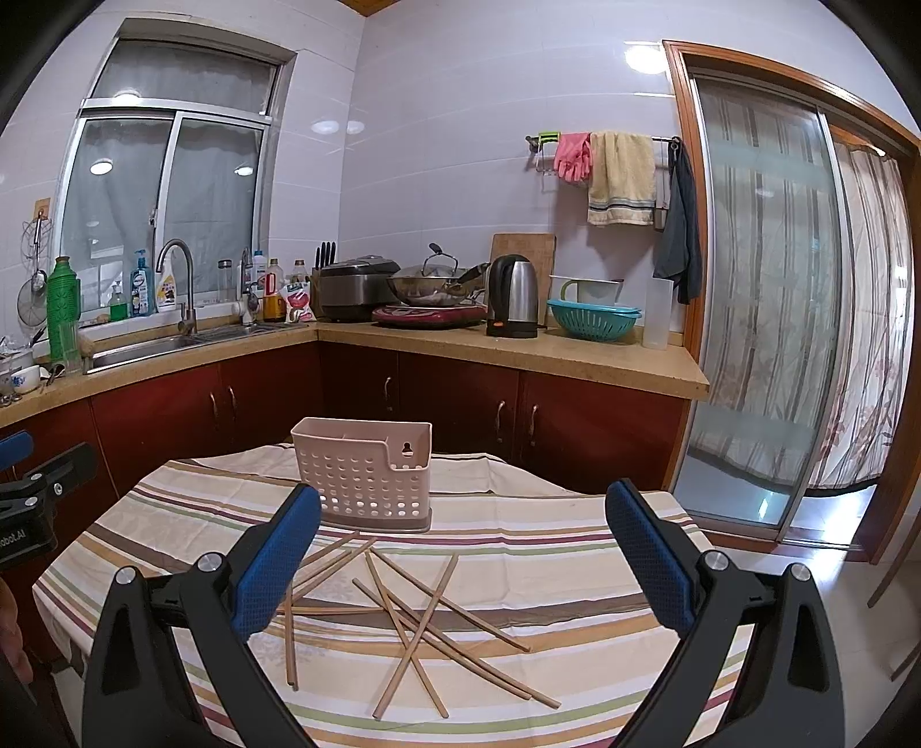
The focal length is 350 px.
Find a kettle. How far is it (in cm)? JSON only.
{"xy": [510, 279], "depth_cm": 89.1}
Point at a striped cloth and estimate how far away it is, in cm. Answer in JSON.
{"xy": [541, 567], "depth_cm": 39.6}
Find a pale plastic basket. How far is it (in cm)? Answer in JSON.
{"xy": [369, 468], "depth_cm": 42.8}
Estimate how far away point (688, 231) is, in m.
0.85
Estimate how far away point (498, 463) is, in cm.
69.5
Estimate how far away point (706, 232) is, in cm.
86.6
